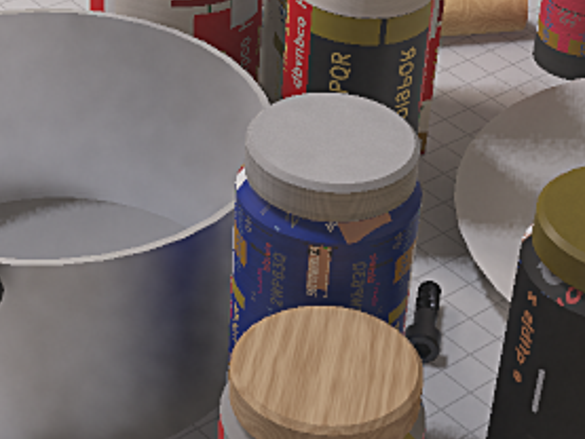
Query: Calculate the distance from the bolt seen at column 425, row 321 to the point at column 17, row 408.
Result: 172 millimetres.
Query: the point at column 193, row 119 vs the point at column 74, row 391, which is further away
Result: The point at column 193, row 119.
Query: Say the depth of the pot seen at column 13, row 182.
Result: 737 millimetres.
Query: What distance is the bolt seen at column 425, row 321 from the camera at?
Result: 678 millimetres.
Query: Looking at this photo, would you say the point at column 467, row 22 is nearer to the camera than the point at column 17, row 408? Return a boolean.
Result: False
Query: In this picture, how far from the camera is the point at column 366, row 271?
Result: 540 millimetres.
Query: What's the depth to the point at column 510, row 13?
Result: 878 millimetres.
Query: What's the z-distance of the point at column 516, row 17 from the camera?
Result: 880 millimetres.
